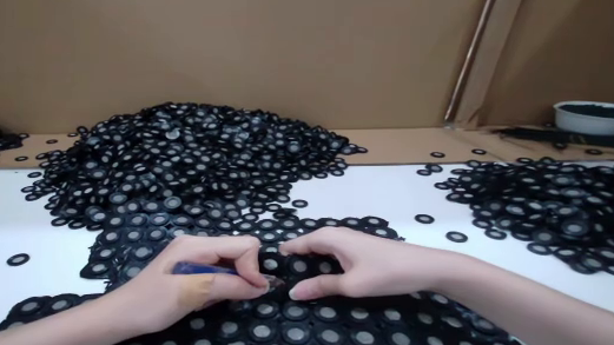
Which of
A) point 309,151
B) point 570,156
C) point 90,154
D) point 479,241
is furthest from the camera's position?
point 570,156

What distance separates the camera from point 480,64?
643mm

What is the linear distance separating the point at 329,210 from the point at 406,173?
161mm

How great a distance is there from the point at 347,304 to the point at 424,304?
2.27 inches

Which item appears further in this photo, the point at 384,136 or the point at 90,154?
the point at 384,136

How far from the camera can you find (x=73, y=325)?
0.621 feet

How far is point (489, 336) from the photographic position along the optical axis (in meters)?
0.271

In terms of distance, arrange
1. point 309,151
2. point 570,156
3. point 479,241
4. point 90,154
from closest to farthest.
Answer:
point 479,241, point 90,154, point 309,151, point 570,156

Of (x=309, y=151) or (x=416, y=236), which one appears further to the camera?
(x=309, y=151)

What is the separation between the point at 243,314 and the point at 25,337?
137 millimetres

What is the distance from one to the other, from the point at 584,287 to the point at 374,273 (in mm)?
199

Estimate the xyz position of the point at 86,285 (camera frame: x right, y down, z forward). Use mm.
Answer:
(-184, 126, 279)

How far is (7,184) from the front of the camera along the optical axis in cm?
44.3

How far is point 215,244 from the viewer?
0.755 ft

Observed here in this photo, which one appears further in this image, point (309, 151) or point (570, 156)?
point (570, 156)

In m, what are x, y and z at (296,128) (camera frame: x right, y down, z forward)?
(-0.019, -0.091, 0.584)

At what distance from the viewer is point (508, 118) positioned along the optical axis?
699 millimetres

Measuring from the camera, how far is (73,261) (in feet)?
1.017

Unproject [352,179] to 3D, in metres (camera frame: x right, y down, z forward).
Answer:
(0.057, 0.012, 0.505)

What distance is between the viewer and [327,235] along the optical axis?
0.275 metres

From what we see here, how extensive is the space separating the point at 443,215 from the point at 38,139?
661 mm

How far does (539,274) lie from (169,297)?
0.308 m

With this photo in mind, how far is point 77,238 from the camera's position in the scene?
343 millimetres
